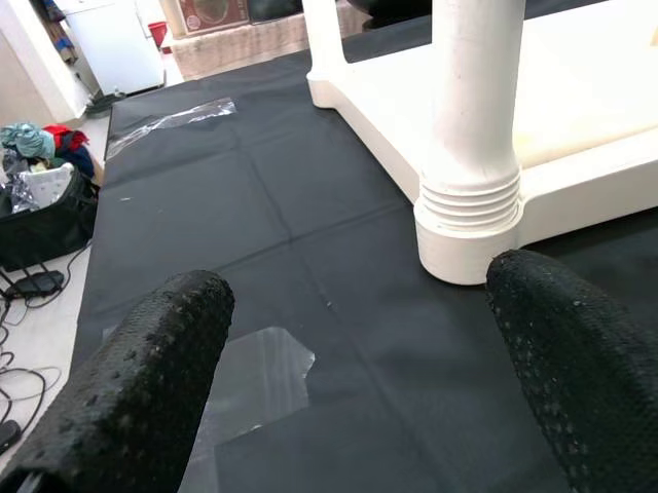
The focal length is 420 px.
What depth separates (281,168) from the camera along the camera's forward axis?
366mm

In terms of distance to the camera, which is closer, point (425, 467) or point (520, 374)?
point (520, 374)

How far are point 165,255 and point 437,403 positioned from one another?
213 mm

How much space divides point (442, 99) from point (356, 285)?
10.8 cm

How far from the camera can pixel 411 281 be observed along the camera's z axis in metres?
0.230

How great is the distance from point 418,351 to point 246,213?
0.589 feet

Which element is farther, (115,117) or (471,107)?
(115,117)

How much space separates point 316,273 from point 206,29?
44.27 inches

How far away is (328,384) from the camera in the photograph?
19.2cm

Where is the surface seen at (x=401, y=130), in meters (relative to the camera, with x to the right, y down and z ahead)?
(0.051, -0.087, 0.317)

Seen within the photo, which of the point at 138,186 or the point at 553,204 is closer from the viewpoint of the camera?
the point at 553,204

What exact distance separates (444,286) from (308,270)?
0.081 metres

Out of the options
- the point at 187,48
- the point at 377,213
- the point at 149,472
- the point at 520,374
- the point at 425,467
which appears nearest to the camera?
the point at 149,472

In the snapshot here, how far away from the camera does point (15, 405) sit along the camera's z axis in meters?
1.114

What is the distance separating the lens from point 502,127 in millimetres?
190

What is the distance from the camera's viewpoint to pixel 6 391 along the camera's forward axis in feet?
3.809

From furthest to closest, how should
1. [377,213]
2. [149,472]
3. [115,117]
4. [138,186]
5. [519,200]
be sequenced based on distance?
[115,117] → [138,186] → [377,213] → [519,200] → [149,472]

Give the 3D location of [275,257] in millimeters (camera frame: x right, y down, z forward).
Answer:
(-38, 8, 272)

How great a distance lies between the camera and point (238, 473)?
168 millimetres

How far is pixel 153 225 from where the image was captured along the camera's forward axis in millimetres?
333

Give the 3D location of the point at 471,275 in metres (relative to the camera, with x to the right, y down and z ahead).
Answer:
(0.071, 0.016, 0.218)

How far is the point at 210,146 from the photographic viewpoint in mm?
436
